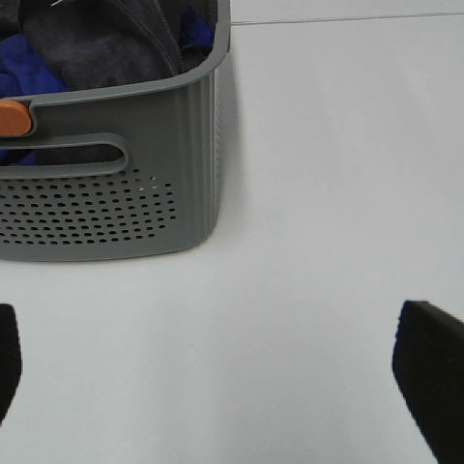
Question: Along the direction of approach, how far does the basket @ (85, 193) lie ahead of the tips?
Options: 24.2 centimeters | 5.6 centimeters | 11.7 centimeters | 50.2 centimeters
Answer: 24.2 centimeters

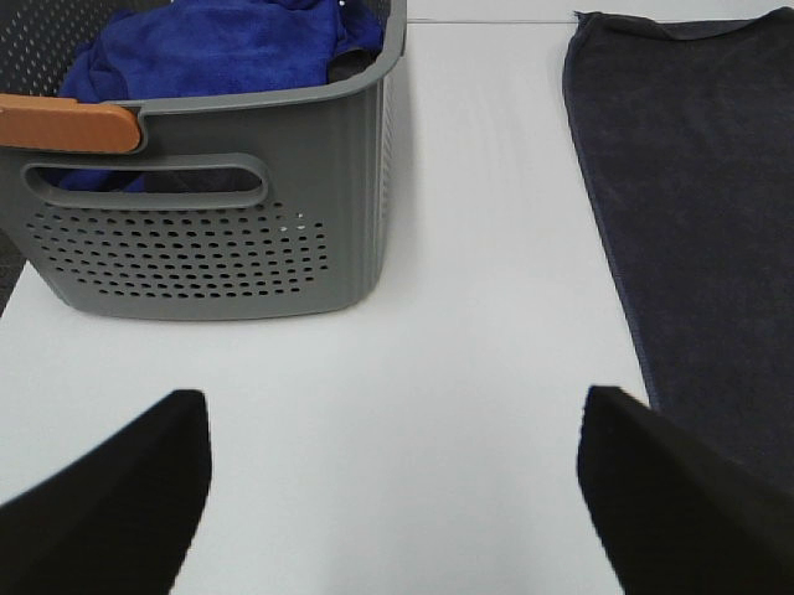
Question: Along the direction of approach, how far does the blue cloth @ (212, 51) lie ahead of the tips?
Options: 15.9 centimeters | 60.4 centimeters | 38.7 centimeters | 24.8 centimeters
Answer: 38.7 centimeters

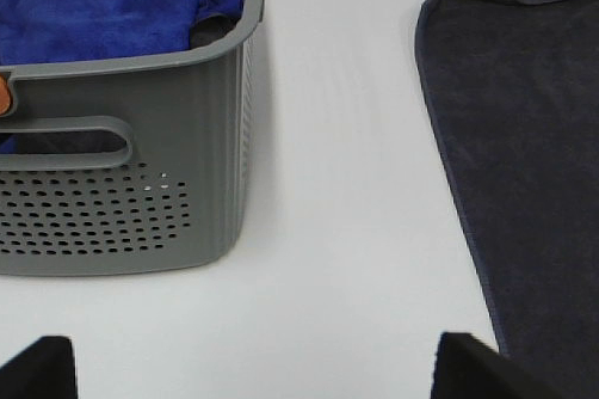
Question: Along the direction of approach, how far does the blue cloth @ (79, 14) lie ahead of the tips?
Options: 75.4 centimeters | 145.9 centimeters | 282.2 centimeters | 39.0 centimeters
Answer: 39.0 centimeters

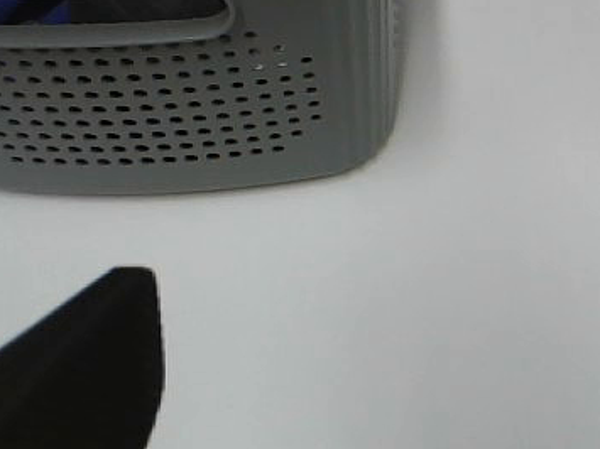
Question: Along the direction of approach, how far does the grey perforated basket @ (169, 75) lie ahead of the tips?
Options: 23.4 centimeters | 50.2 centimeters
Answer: 23.4 centimeters

